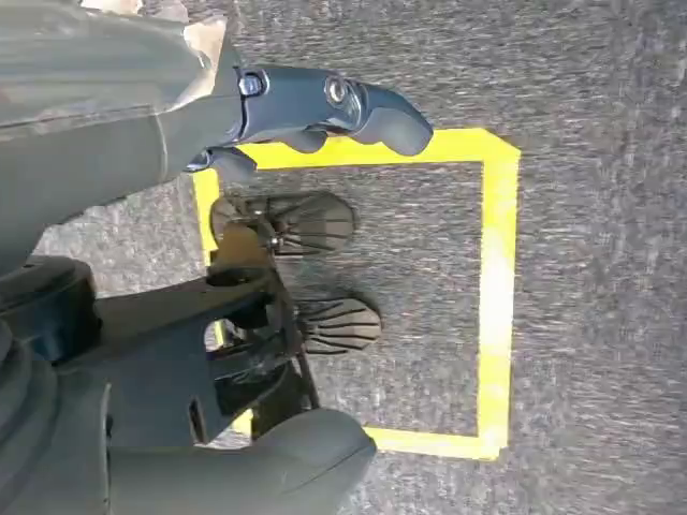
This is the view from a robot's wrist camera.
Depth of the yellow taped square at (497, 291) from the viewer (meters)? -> 0.306 m
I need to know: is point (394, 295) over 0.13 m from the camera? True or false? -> true
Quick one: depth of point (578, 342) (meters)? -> 0.302 m
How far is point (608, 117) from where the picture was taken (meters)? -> 0.266 m
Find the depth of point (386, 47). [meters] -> 0.285 m
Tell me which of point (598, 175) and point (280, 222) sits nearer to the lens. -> point (598, 175)
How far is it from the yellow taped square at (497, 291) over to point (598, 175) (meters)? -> 0.091 m
